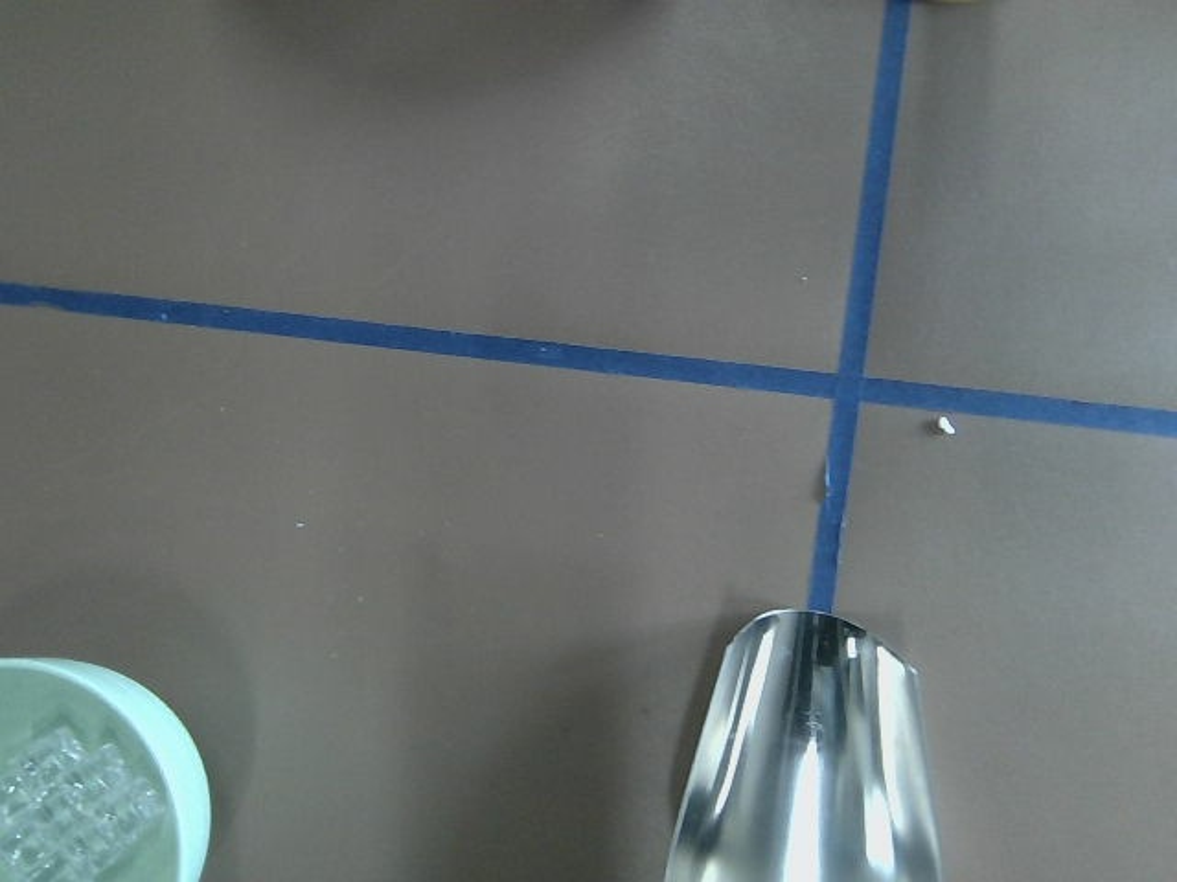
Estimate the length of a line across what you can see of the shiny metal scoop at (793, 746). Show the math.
Physical size ≈ 8.4 cm
Edge pixels: (699, 746), (924, 746)
Size in pixels = 924 - 699 = 225 px
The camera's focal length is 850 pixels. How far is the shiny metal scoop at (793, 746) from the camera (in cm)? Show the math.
Depth = focal length · physical size / size in pixels = 850 · 8.4 / 225 = 31.7 cm
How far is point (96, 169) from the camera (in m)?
0.368
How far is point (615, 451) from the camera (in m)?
0.344
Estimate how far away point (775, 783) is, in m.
0.312
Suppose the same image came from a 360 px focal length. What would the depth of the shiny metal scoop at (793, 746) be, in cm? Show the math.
Depth = focal length · physical size / size in pixels = 360 · 8.4 / 225 = 13.4 cm
